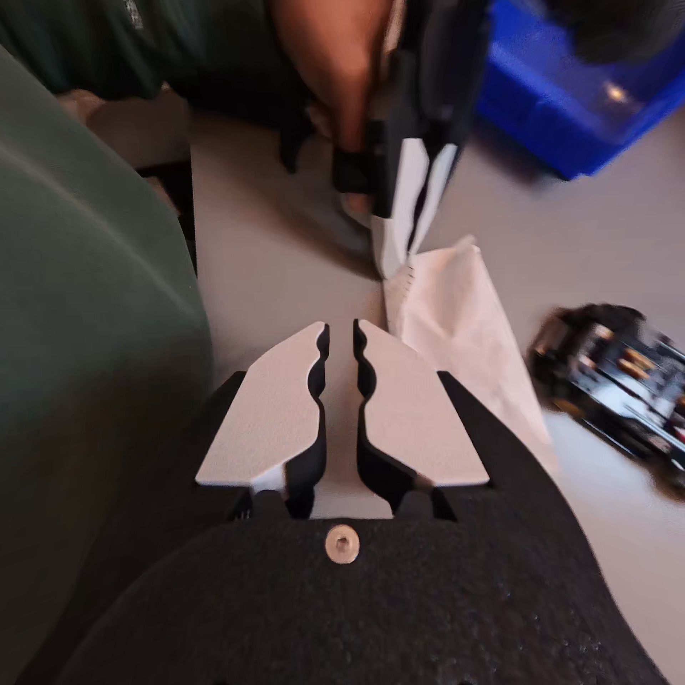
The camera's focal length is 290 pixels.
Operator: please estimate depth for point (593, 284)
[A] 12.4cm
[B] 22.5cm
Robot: B
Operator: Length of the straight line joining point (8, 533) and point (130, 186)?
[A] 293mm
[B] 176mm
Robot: B
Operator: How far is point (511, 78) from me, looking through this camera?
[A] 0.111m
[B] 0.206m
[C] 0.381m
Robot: B
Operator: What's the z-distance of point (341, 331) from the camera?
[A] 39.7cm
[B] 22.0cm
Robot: B
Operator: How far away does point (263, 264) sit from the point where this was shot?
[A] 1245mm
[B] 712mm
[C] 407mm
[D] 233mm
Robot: D
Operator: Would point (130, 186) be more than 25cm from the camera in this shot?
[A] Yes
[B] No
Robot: B
